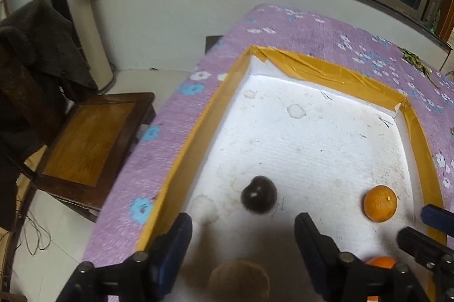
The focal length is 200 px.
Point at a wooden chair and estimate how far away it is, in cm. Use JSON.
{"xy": [90, 141], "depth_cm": 51.2}
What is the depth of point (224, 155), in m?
0.178
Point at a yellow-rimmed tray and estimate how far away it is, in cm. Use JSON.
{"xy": [312, 71], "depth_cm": 22.7}
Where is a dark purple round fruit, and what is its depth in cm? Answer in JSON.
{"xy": [259, 194], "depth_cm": 13.9}
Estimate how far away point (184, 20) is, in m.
1.097
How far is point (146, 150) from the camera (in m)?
0.173
